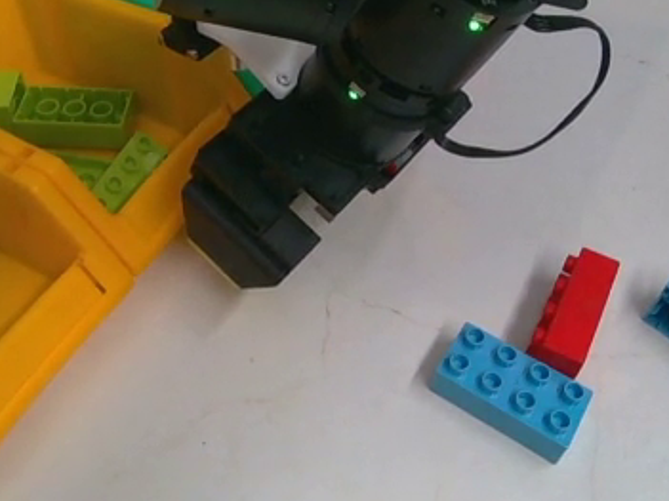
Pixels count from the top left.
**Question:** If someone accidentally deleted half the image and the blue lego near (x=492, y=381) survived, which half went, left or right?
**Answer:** left

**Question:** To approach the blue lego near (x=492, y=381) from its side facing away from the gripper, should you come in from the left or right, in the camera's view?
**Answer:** right

